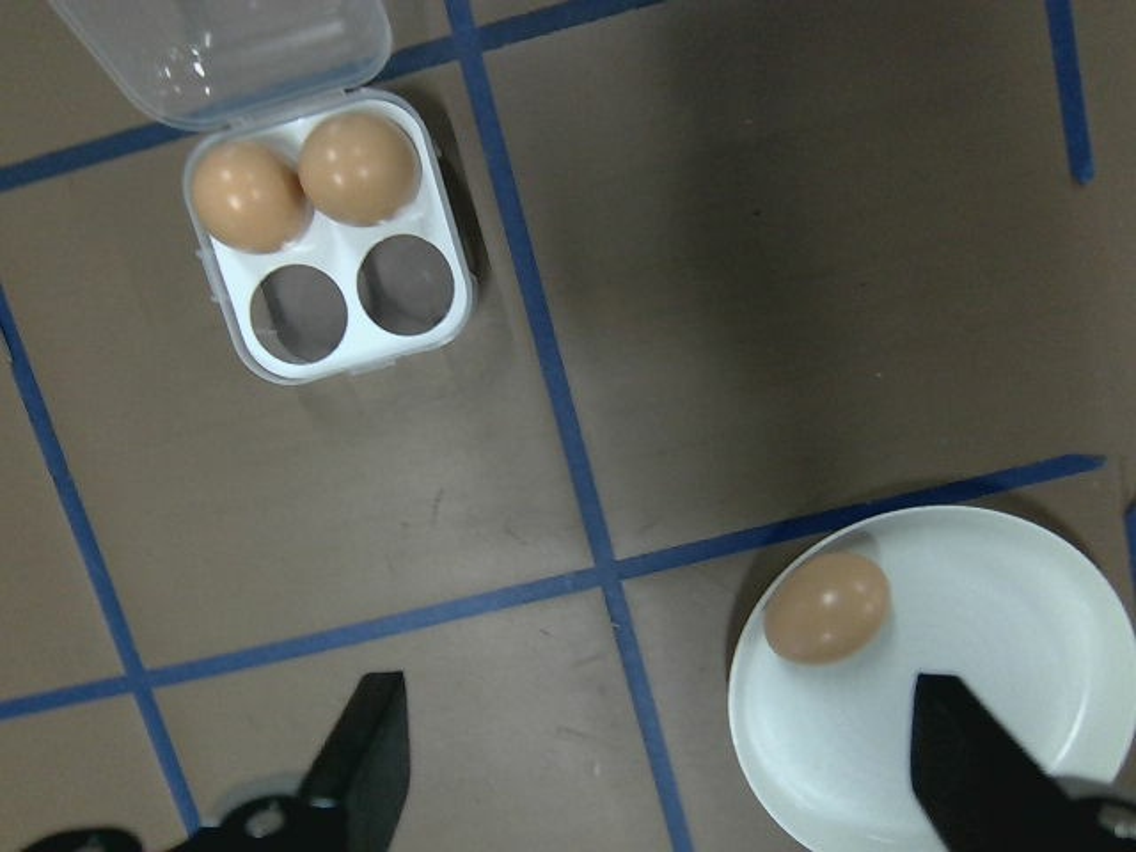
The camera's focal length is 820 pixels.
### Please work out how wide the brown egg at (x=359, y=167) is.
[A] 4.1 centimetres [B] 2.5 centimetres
A

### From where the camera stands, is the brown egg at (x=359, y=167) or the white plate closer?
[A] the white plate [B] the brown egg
B

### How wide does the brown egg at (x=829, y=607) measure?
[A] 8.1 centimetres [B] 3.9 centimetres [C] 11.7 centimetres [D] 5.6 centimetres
D

